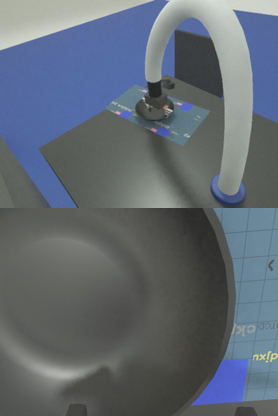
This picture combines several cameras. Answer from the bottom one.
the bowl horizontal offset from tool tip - left by 2.6 centimetres
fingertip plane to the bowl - 4.2 centimetres
